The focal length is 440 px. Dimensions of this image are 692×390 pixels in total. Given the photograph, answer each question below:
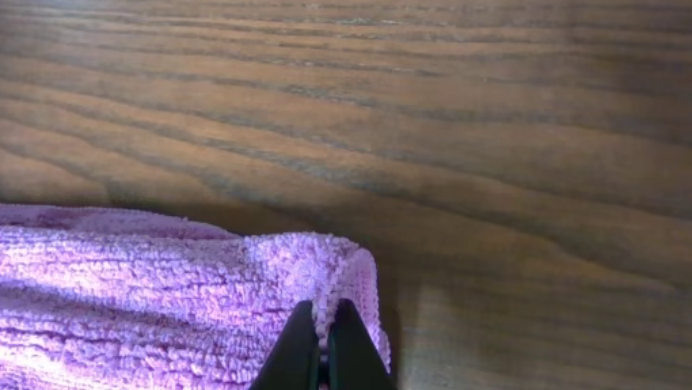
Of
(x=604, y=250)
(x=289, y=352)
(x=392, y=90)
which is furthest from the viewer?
(x=392, y=90)

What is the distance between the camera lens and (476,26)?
6.79 inches

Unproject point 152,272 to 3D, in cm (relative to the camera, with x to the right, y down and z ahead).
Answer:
(-6.7, 2.7, 15.0)

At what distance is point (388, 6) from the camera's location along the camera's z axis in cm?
18.1

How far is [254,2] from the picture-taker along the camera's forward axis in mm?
193

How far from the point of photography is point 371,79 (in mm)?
176

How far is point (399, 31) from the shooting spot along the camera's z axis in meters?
0.178

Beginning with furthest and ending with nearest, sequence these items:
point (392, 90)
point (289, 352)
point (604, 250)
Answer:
point (392, 90) → point (604, 250) → point (289, 352)

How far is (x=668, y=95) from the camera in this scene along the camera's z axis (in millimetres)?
155

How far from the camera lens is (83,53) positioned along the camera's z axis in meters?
0.205

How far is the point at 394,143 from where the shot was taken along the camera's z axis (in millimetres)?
168

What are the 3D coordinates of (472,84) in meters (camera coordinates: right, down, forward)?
(0.048, -0.042, 0.168)

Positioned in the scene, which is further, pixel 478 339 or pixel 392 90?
pixel 392 90

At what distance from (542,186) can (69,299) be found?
0.174 metres

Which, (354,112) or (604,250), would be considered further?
(354,112)

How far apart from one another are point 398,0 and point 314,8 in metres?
0.036

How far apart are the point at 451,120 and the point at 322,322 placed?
108 millimetres

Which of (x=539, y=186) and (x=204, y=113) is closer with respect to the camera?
(x=539, y=186)

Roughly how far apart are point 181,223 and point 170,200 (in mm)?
16

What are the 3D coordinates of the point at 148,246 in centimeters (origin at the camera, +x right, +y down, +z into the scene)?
(-7.0, 1.8, 15.4)

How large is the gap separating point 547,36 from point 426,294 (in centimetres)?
10.7

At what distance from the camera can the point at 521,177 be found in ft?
0.519

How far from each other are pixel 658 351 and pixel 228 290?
0.135m
